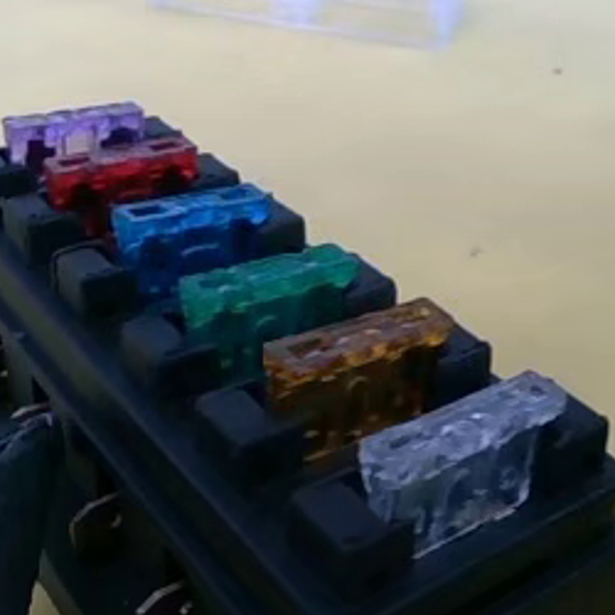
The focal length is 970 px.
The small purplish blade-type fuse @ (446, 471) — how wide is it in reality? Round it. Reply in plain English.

1cm

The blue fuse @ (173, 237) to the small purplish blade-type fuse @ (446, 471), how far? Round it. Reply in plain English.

They're about 5cm apart.

